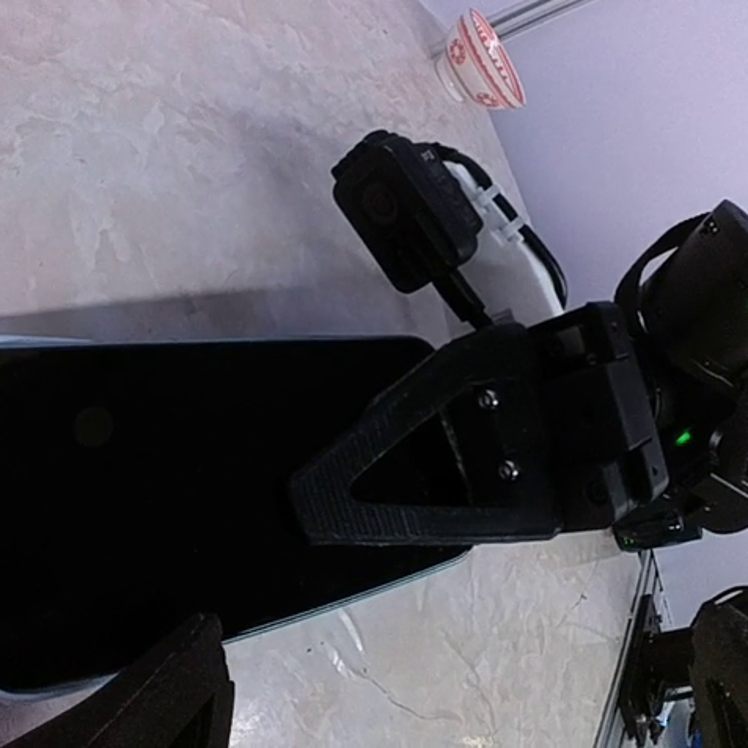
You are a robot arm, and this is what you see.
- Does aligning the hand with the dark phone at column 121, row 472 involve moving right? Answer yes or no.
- No.
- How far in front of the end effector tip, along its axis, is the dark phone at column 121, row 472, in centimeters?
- About 2.0 centimeters, forward only.
